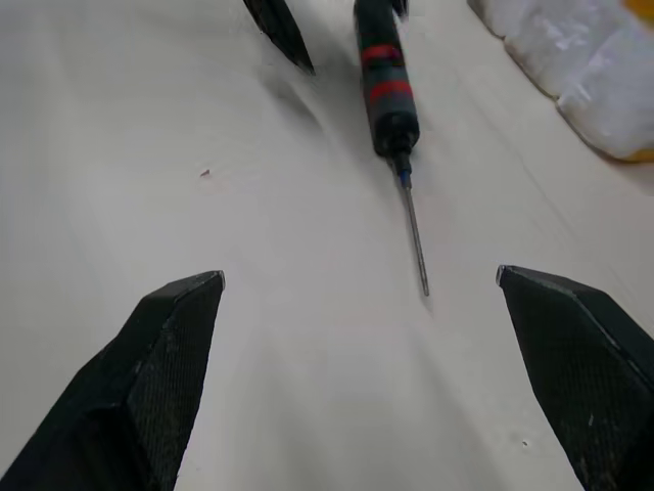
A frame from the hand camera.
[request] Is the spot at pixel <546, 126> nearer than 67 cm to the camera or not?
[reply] yes
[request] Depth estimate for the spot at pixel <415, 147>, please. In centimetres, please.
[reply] 29.3 cm
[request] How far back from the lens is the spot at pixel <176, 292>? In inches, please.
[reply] 3.1 in
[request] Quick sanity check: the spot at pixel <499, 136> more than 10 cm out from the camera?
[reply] yes
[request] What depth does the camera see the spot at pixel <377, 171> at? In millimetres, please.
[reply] 276 mm
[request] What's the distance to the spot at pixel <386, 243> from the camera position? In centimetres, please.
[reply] 24.8 cm
